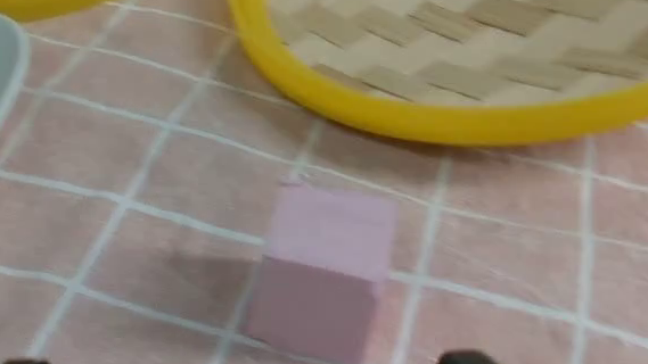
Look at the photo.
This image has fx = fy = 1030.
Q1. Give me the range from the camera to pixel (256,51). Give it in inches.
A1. Looks like 15.6 in.

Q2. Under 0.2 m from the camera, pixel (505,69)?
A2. no

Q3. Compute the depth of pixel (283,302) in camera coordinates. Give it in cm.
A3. Its depth is about 28.1 cm.

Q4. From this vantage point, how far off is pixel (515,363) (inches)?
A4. The camera is 12.0 in from pixel (515,363).

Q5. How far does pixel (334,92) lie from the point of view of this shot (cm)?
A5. Around 37.2 cm.

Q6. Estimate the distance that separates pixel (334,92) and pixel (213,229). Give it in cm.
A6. That's roughly 7.5 cm.

